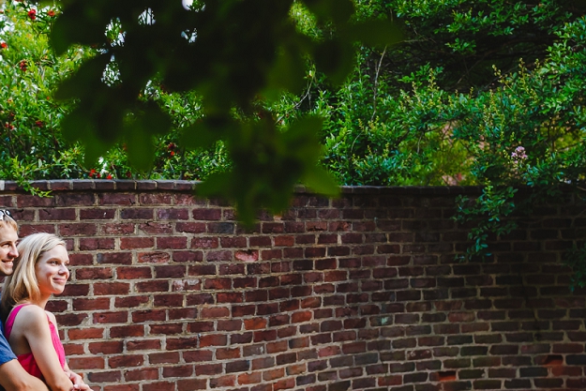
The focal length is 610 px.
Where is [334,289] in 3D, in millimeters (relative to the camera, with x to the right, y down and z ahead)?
(327, 752, 4920)

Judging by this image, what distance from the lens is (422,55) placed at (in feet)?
19.7

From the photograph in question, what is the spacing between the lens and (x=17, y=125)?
4.16m

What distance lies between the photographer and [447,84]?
20.6 feet

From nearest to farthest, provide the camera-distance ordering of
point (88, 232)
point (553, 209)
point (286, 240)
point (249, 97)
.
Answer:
1. point (249, 97)
2. point (88, 232)
3. point (286, 240)
4. point (553, 209)

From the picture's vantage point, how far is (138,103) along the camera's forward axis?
4.53ft

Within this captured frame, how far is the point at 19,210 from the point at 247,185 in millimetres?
3002

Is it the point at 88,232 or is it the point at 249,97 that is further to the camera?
the point at 88,232

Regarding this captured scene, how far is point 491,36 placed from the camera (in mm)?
5732

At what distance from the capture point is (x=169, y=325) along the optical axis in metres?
4.07

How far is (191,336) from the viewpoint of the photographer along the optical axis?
163 inches

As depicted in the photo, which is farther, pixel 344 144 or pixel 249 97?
pixel 344 144

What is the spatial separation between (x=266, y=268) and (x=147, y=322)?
0.97m

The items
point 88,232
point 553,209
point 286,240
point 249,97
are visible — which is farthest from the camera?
point 553,209

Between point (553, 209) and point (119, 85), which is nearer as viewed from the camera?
point (119, 85)

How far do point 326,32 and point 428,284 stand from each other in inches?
164

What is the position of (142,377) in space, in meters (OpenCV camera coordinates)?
(-0.99, 1.20, 3.95)

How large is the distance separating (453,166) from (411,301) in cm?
264

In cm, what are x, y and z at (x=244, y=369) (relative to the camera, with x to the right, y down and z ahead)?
(-35, 124, 431)

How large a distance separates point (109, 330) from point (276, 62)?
303 cm

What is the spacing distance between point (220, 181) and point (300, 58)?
325 mm

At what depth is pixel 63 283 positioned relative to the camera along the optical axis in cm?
253

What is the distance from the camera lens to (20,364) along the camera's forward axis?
7.41 ft
